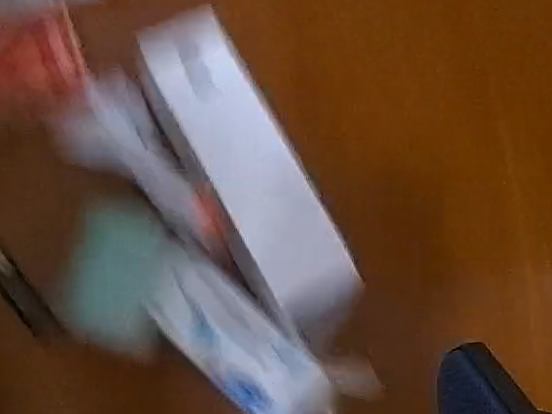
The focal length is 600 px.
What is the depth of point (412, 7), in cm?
41.6
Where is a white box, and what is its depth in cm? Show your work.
Location: (289, 248)
Edge pixels: (163, 24), (329, 322)
Apparent span = √((329 - 163)² + (322 - 24)²) = 341 px
Actual span ≈ 22.4 cm
Depth = focal length × actual span / apparent span = 600 × 22.4 / 341 = 39.4 cm
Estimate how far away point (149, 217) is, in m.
0.38
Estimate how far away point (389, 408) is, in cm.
34.2
